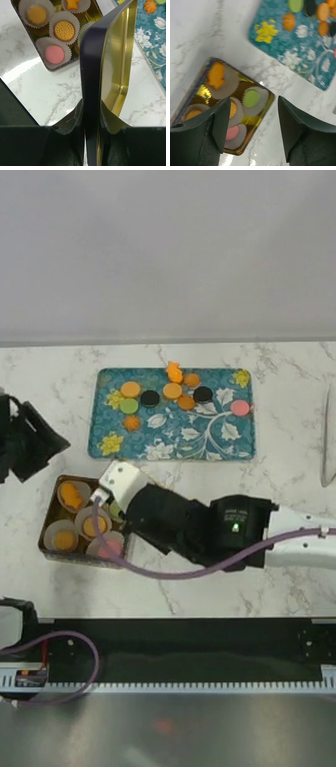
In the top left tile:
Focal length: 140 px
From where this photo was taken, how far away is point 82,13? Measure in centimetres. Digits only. 32.5
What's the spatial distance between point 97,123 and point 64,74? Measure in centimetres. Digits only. 26.0
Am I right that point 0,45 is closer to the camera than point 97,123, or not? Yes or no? no
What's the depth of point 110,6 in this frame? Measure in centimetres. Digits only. 37.0
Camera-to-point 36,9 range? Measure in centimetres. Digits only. 30.9
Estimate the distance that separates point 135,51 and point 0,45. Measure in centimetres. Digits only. 34.8
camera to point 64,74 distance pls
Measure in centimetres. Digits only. 34.8
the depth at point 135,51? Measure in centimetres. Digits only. 38.6
